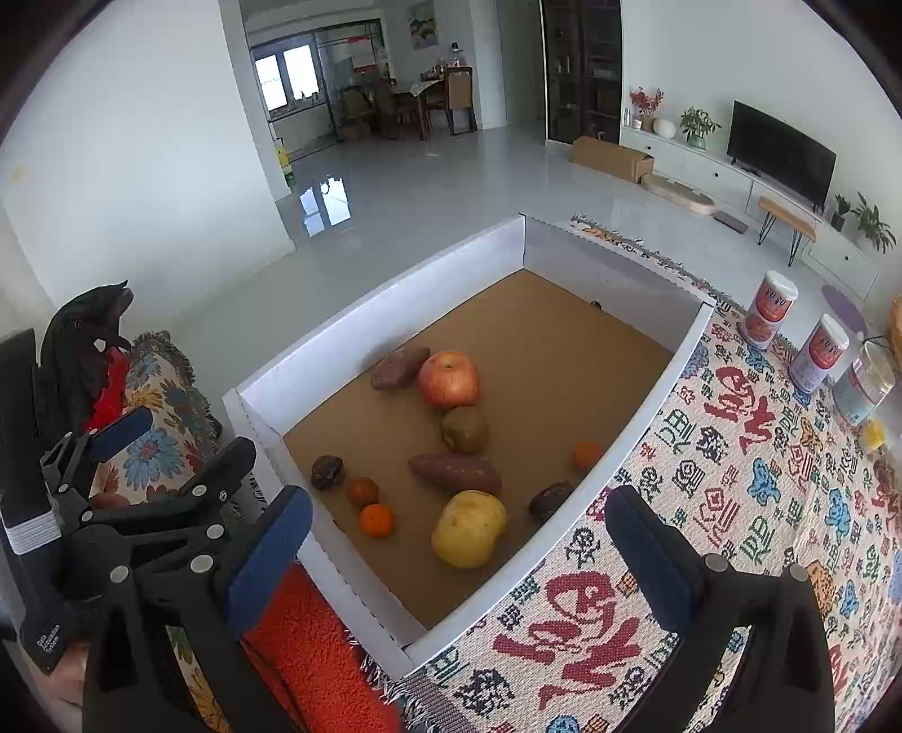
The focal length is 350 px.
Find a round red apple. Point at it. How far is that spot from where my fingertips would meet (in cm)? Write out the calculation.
Where the fingertips would meet: at (458, 484), depth ≈ 12.9 cm
Round red apple: at (449, 379), depth ≈ 34.2 cm
Ahead = object depth - fingertip depth = 34.2 - 12.9 = 21.3 cm
Right of the fingertips ≈ -0.7 cm
Down from the fingertips ≈ -4.6 cm
Total distance = √(ahead² + right² + down²) = √(21.3² + (-0.7)² + (-4.6)²) = 21.8 cm
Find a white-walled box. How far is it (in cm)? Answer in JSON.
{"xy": [361, 327], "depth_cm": 37.2}
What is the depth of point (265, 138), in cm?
212.9
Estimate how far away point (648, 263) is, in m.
0.356
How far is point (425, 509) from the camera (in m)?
0.309
